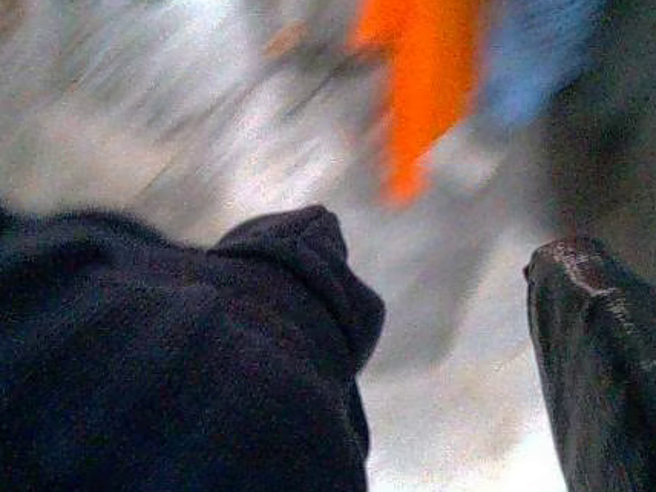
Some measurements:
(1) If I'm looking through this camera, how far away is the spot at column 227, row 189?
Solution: 1.063 meters
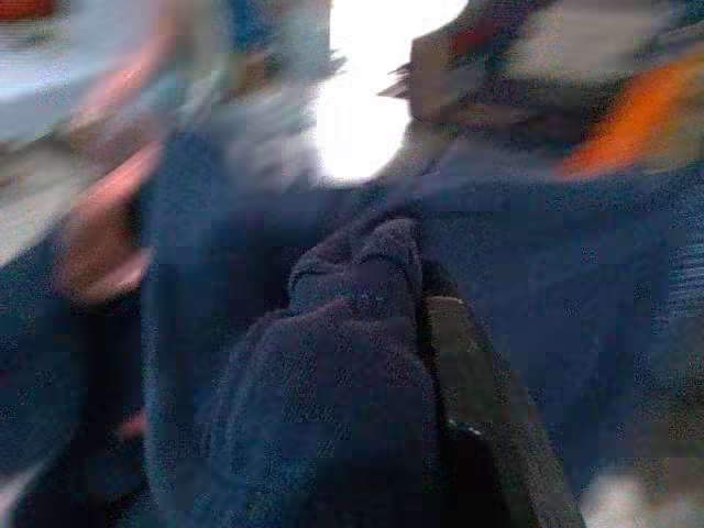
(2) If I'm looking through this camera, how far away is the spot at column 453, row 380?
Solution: 0.061 meters
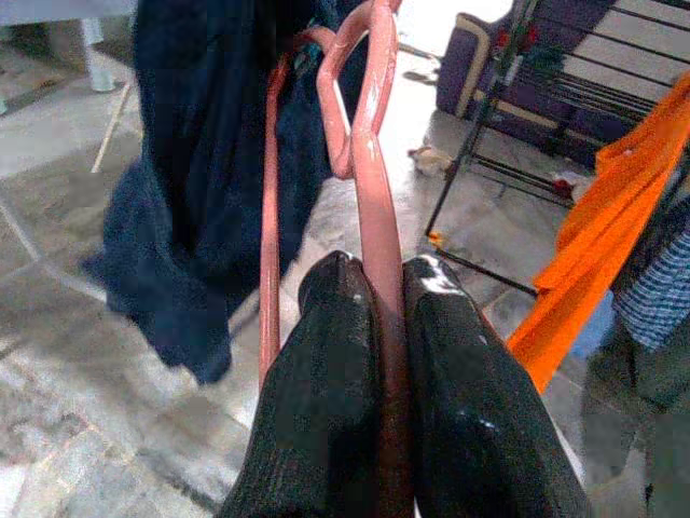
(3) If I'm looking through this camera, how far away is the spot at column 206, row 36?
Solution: 0.208 meters
